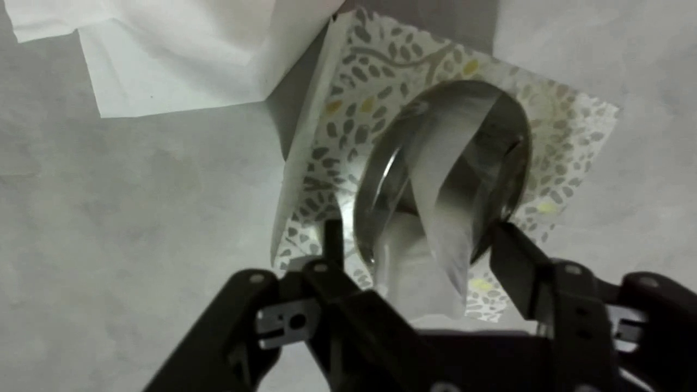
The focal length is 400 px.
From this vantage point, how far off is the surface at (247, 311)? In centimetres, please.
about 10.0 centimetres

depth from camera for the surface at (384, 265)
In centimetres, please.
about 14.9 centimetres

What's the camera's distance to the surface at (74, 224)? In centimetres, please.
about 30.5 centimetres

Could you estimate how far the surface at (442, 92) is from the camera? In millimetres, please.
about 145 millimetres

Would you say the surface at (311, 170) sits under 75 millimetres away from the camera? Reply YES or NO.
NO

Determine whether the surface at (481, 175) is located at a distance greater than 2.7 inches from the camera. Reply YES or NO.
YES

